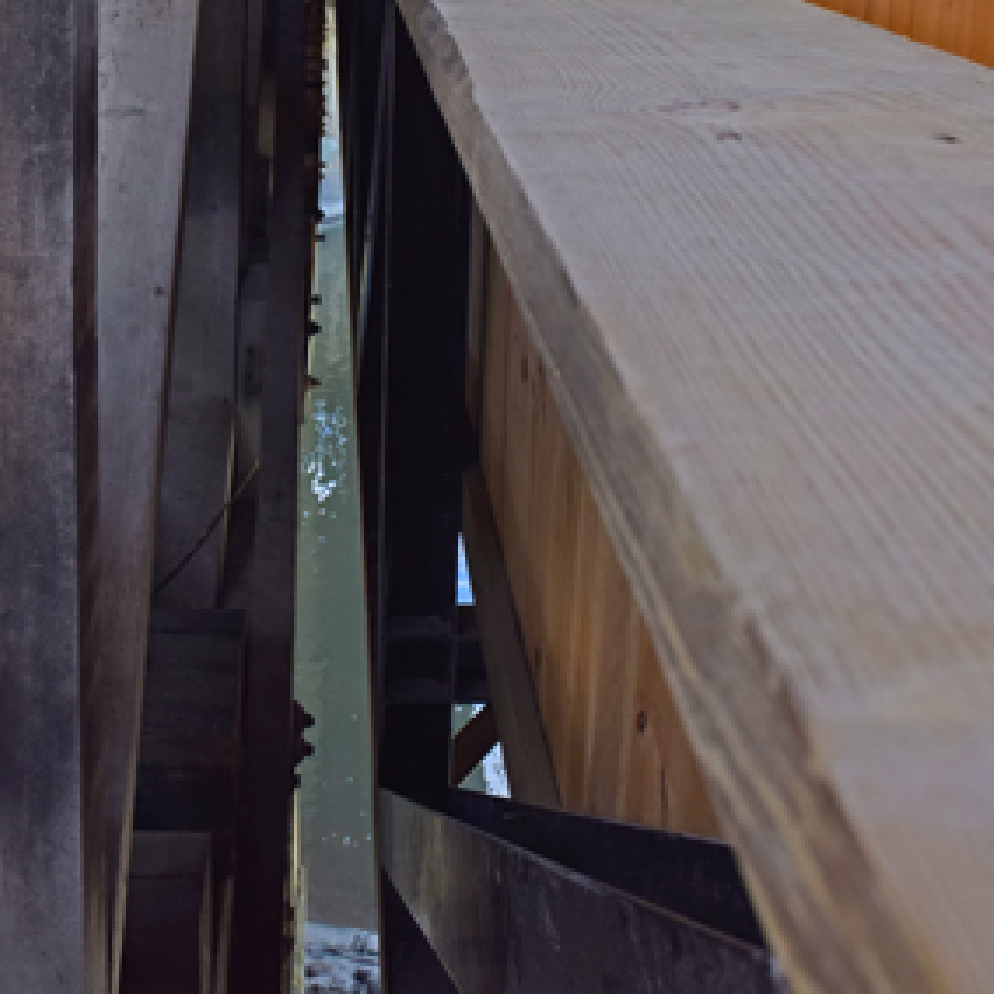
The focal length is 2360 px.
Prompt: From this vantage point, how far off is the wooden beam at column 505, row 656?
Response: It's 4.07 m away.

